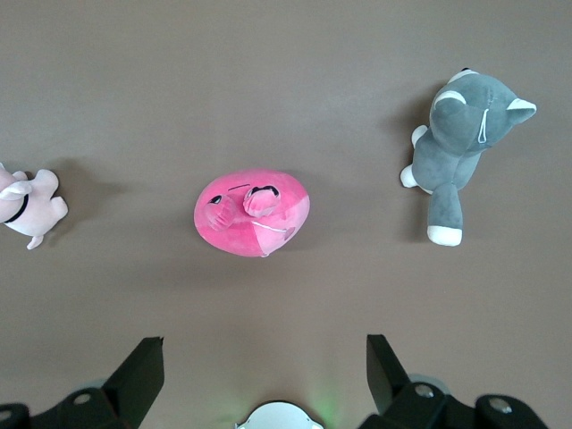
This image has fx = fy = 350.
Q1. Kindly provide the distance between the pink toy at (252, 212) and the puppy plush at (27, 208). Measure in inches. Answer in a sentence.
A1. In the real scene, the pink toy at (252, 212) and the puppy plush at (27, 208) are separated by 16.3 inches, point to point.

Q2. Kindly provide the distance between point (310, 137) and the cat plush at (460, 150). Measure in inches. Answer in a sentence.
A2. In the real scene, point (310, 137) and the cat plush at (460, 150) are separated by 9.8 inches, point to point.

Q3. Kindly provide the distance between point (522, 368) and point (225, 258). Measure in inches. Answer in a sentence.
A3. In the real scene, point (522, 368) and point (225, 258) are separated by 25.6 inches, point to point.

Q4. Kindly provide the distance between point (282, 346) and point (380, 66). Measure in inches. Answer in a sentence.
A4. In the real scene, point (282, 346) and point (380, 66) are separated by 22.3 inches, point to point.

Q5. Kindly provide the distance between point (23, 307) and point (278, 364). Measure in inches. Answer in a sentence.
A5. In the real scene, point (23, 307) and point (278, 364) are separated by 21.2 inches, point to point.

Q6. Can you tell how far the pink toy at (252, 212) is from the camera? Measure in inches. Answer in a sentence.
A6. The pink toy at (252, 212) lies at roughly 18.3 inches from the camera.

